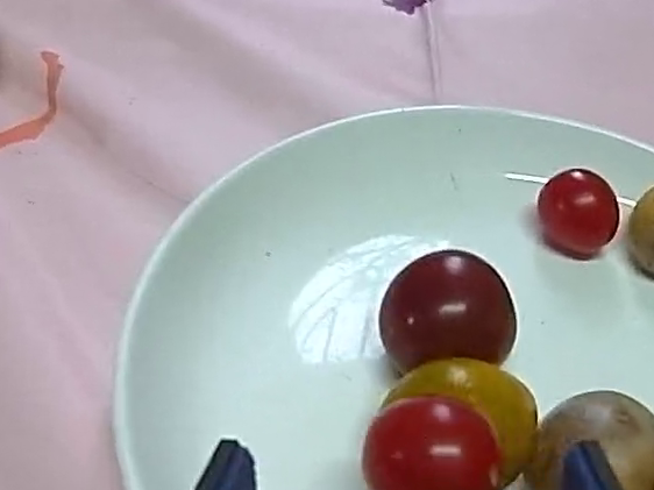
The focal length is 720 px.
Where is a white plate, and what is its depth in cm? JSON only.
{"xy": [253, 317], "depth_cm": 22.1}
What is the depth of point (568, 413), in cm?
18.2
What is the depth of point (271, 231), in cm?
23.8
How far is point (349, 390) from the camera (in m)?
0.213
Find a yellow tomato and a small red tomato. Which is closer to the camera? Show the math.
Yellow tomato: at (498, 396), depth ~ 17.6 cm
Small red tomato: at (434, 459), depth ~ 14.1 cm
Comparison: 14.1 < 17.6
Closer to the camera: small red tomato
